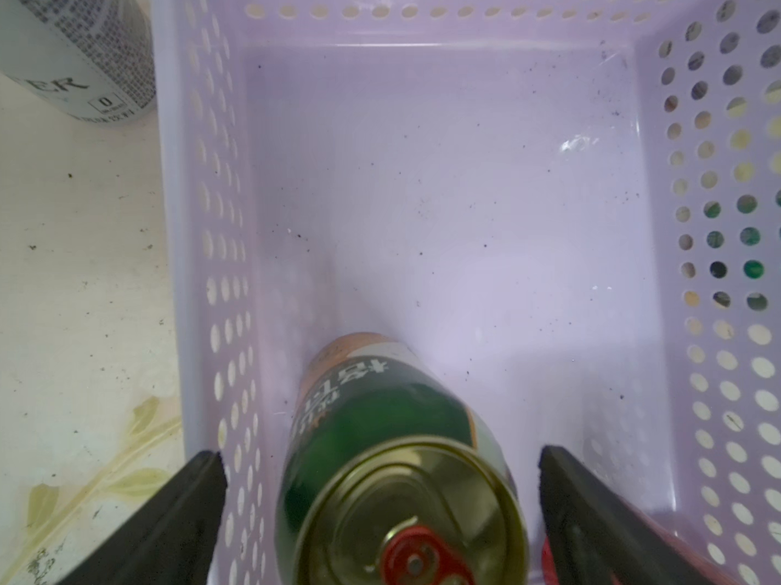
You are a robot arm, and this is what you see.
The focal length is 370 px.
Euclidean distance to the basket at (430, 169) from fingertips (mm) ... 151
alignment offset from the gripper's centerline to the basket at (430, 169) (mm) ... 28 right; 38 up
